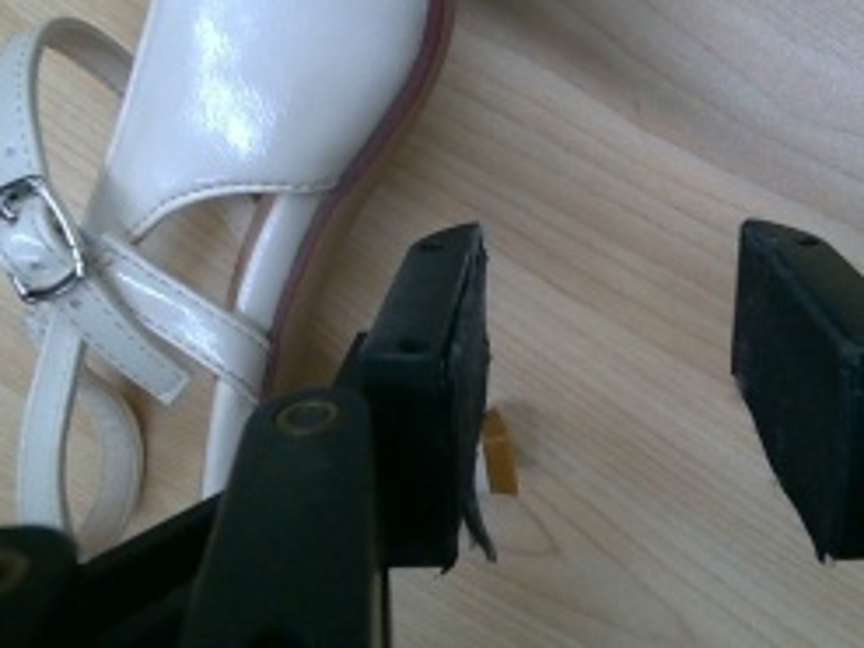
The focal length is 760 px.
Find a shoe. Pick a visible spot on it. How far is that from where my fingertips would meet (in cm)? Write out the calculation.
Where the fingertips would meet: pixel (608, 271), depth ≈ 11.2 cm
Shoe: pixel (274, 85), depth ≈ 12.1 cm
Ahead = object depth - fingertip depth = 12.1 - 11.2 = 0.9 cm
Right of the fingertips ≈ -5.3 cm
Down from the fingertips ≈ -2.9 cm
Total distance = sqrt(ahead^2 + right^2 + down^2) = sqrt(0.9^2 + (-5.3)^2 + (-2.9)^2) = 6.1 cm
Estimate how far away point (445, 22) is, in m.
0.129
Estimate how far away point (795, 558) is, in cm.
18.5
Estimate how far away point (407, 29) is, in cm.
12.4
